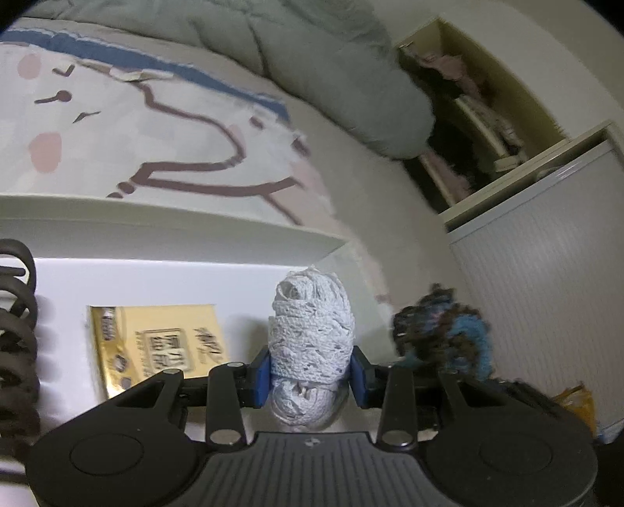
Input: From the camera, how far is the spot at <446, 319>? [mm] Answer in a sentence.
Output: It's roughly 152mm from the lens.
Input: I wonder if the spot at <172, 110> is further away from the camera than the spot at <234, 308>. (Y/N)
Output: Y
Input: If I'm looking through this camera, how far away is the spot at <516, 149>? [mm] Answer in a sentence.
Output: It's 774mm away.
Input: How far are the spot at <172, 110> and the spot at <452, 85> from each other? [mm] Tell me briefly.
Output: 1122mm
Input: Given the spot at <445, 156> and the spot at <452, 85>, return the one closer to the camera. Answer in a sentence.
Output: The nearer one is the spot at <452, 85>.
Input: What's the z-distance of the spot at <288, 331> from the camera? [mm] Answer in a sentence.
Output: It's about 130mm away.
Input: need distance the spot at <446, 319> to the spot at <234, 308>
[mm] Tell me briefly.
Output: Best guess: 140mm.
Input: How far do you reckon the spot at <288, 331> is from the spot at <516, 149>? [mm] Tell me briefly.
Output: About 1110mm.
